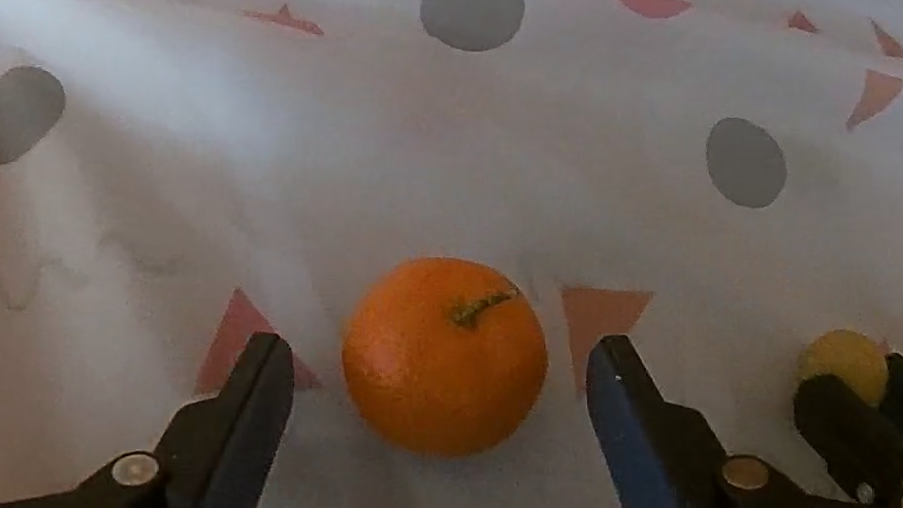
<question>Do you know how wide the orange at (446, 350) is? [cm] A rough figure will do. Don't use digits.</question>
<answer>four centimetres</answer>
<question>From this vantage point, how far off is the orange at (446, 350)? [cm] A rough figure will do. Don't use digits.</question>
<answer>ten centimetres</answer>
